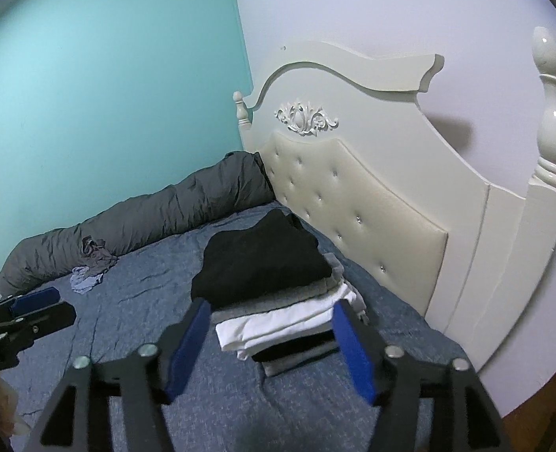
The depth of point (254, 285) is 0.368 m.
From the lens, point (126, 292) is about 0.760 m away.
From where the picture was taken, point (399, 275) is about 0.513 m away.
